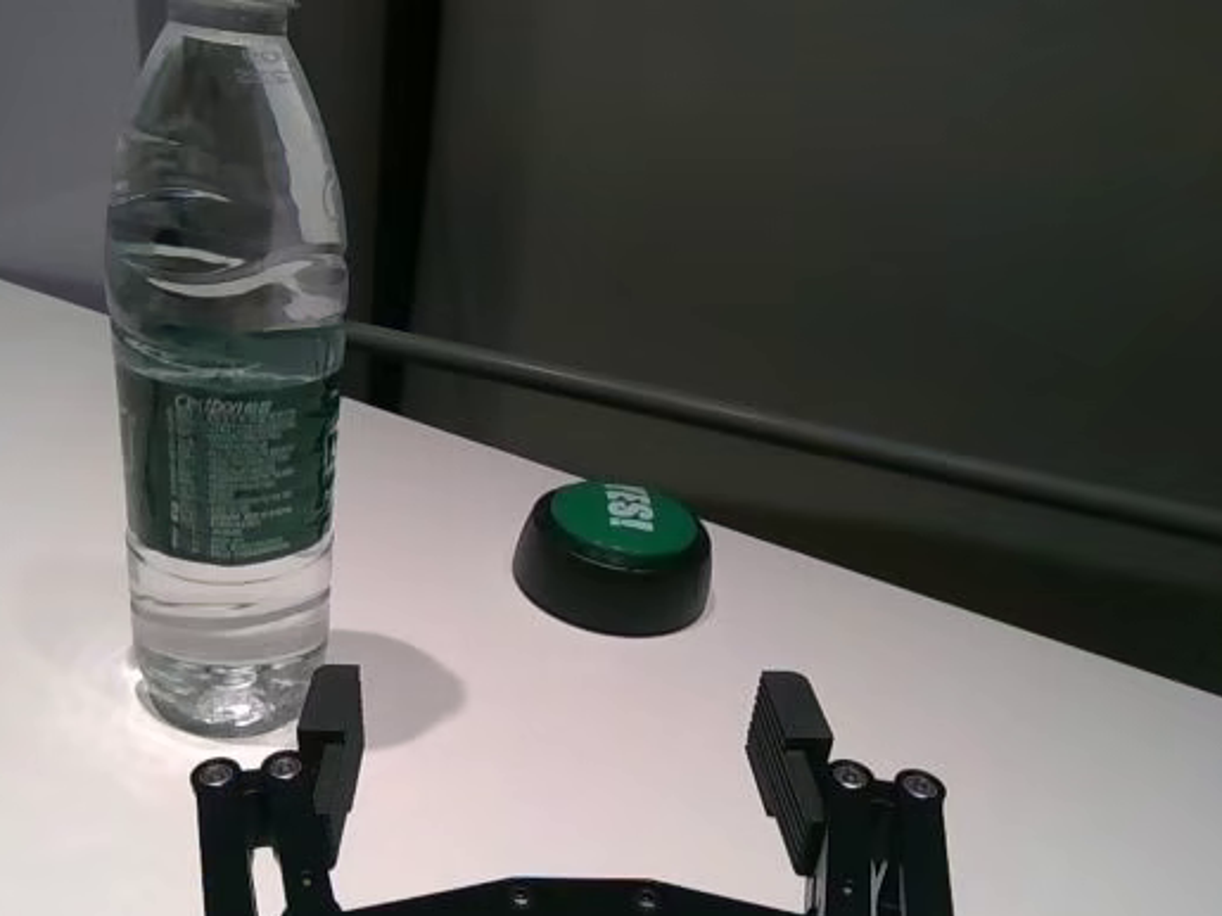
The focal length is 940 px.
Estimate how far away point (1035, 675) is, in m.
0.39
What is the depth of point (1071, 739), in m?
0.35
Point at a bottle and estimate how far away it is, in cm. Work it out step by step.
Pixel: (224, 214)
Edges: (117, 367), (338, 367)
Apparent size = 338 - 117 = 221 px
Actual size ≈ 5.5 cm
Distance = focal length * actual size / apparent size = 940 * 5.5 / 221 = 23.4 cm
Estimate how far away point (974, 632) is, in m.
0.41
